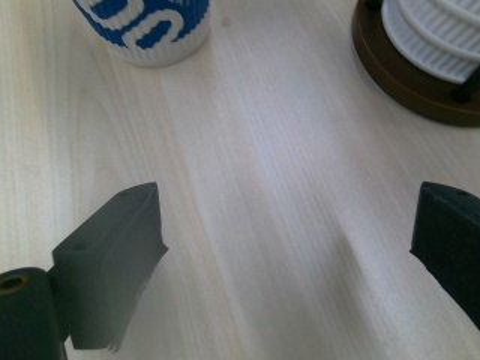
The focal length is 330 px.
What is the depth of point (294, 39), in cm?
17.1
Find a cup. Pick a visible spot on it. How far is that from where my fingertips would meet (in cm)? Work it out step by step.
Where the fingertips would meet: at (282, 204), depth ≈ 11.2 cm
Cup: at (153, 32), depth ≈ 14.4 cm
Forward = object depth − fingertip depth = 14.4 − 11.2 = 3.2 cm
Right of the fingertips ≈ -5.5 cm
Down from the fingertips ≈ -7.4 cm
Total distance = √(forward² + right² + down²) = √(3.2² + (-5.5)² + (-7.4)²) = 9.8 cm
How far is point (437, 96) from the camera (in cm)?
14.4
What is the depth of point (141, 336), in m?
0.126
